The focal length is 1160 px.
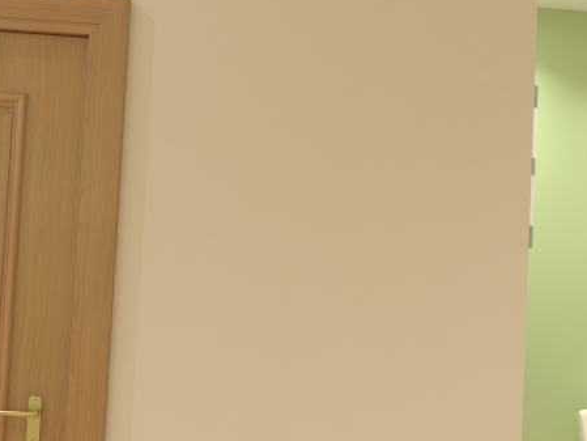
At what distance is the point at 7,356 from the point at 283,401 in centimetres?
68

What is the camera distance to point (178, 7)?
9.57 ft

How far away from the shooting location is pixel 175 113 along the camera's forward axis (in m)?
2.90

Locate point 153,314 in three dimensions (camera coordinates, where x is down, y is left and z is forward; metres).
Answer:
(0.23, 0.34, 2.85)

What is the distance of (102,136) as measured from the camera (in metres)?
2.86

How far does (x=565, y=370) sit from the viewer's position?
23.2ft

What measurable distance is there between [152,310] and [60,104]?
56cm

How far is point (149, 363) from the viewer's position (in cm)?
284

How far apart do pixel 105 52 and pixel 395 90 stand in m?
0.73

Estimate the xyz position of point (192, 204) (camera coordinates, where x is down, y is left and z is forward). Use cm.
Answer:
(-4, 25, 288)

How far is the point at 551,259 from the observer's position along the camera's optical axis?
281 inches

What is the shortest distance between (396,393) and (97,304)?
77 centimetres

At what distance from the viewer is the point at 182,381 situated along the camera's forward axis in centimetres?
284

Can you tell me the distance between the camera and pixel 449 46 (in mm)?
2964

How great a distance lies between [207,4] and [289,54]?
0.24 meters

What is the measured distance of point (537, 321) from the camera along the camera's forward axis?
279 inches

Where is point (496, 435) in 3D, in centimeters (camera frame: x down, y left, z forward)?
(54, -51, 290)

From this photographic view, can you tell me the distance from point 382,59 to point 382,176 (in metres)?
0.30
